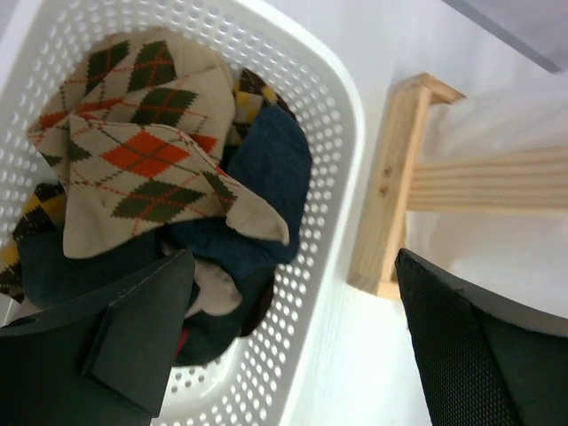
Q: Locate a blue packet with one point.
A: not visible
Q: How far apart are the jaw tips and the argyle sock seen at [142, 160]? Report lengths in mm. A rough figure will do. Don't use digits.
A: one hundred forty millimetres
